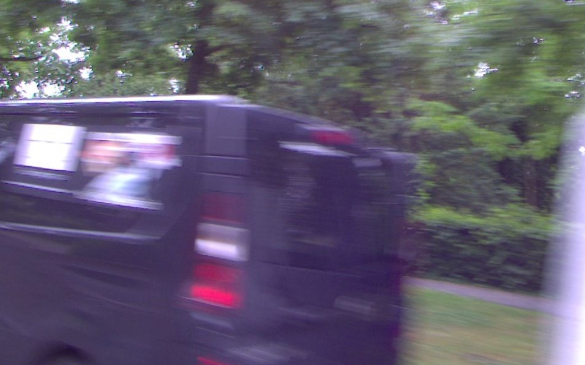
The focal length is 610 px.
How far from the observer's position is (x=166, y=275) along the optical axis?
2.63 metres

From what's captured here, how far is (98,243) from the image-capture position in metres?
2.90

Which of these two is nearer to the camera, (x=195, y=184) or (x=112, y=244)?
(x=195, y=184)

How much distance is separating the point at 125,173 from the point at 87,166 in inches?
11.7

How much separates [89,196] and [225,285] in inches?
35.7

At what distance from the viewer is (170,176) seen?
2.74m

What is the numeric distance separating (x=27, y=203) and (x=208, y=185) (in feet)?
4.39

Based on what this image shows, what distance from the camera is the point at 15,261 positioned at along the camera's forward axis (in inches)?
131

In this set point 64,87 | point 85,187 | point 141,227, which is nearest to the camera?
point 141,227

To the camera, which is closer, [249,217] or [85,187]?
[249,217]

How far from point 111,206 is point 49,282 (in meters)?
0.51

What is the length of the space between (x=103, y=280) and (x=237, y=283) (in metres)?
0.66

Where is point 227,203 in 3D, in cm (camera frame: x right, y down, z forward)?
(-26, 9, 256)

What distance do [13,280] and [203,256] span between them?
54.4 inches

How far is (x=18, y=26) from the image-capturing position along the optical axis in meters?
9.32

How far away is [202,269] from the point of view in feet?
8.37

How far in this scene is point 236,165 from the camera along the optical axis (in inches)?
102

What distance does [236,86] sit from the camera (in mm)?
12649

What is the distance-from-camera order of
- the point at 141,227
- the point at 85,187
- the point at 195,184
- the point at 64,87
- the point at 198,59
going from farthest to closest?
the point at 64,87
the point at 198,59
the point at 85,187
the point at 141,227
the point at 195,184

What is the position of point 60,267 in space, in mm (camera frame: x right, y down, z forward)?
(-1107, 406, 3114)

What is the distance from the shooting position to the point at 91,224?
3.04 m

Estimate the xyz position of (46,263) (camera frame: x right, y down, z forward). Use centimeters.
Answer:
(-119, 39, 317)

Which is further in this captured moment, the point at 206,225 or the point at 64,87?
the point at 64,87
